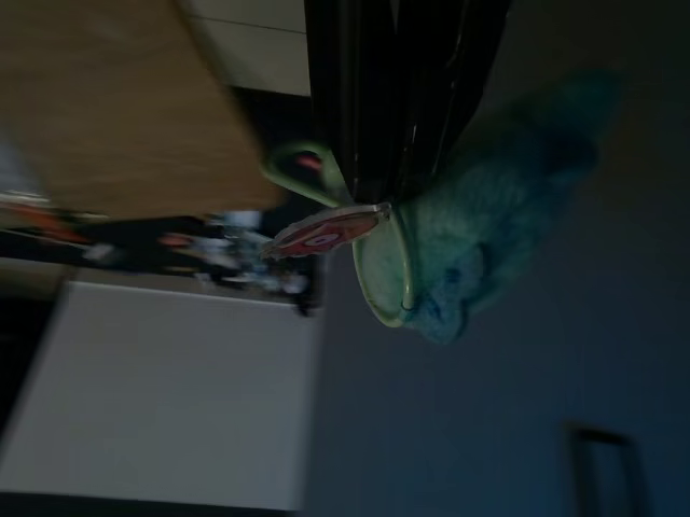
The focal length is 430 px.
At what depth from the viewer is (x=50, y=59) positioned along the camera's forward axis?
7.70 inches

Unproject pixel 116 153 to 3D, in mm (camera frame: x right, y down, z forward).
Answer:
(-130, -66, 250)

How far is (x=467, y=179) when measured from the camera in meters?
0.09

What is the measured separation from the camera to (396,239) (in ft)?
0.35

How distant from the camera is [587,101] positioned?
111mm

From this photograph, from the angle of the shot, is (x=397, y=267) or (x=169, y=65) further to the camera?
(x=169, y=65)

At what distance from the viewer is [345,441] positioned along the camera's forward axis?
0.29 metres

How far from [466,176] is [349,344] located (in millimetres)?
238

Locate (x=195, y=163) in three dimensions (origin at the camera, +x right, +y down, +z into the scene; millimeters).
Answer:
(-85, -61, 253)

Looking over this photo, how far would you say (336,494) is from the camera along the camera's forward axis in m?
0.28

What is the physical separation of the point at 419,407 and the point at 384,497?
0.210 feet

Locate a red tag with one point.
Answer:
[323, 232]

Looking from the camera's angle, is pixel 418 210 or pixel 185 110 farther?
pixel 185 110

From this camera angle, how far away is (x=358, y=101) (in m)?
0.07

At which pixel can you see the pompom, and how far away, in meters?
[485,236], 0.097 meters

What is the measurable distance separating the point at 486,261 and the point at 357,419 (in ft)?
0.74

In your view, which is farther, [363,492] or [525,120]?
[363,492]

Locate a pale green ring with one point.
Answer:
(383, 276)

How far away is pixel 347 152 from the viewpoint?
0.279ft
